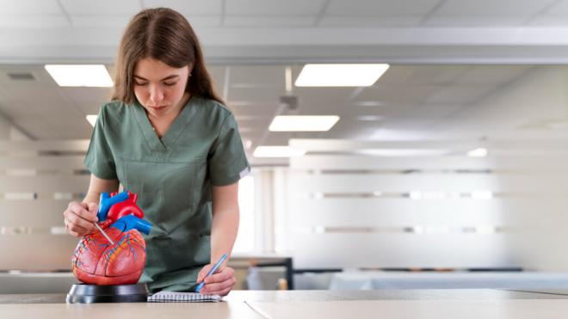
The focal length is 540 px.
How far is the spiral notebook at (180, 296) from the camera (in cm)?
86.3
